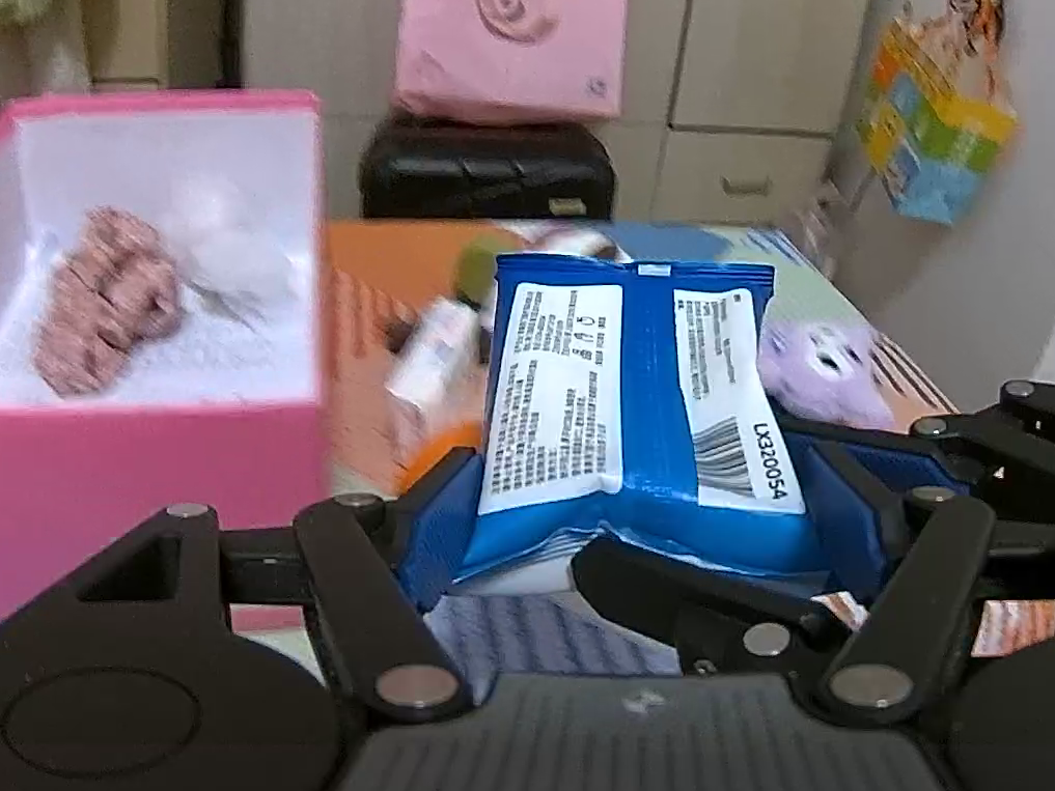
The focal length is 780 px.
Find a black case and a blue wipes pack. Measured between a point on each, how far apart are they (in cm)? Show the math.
Black case: at (420, 167), depth ≈ 99.3 cm
Blue wipes pack: at (628, 406), depth ≈ 15.8 cm
Offset in the image plane ≈ 33.7 cm
Depth offset = 99.3 − 15.8 = 83.5 cm
Total distance = √(offset in the image plane² + depth offset²) = √(33.7² + 83.5²) = 90.0 cm
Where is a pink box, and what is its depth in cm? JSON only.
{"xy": [57, 476], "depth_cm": 17.4}
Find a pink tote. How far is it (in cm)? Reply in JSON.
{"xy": [512, 27], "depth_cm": 102.2}
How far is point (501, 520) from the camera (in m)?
0.135
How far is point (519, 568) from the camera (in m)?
0.137
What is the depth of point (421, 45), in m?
0.989
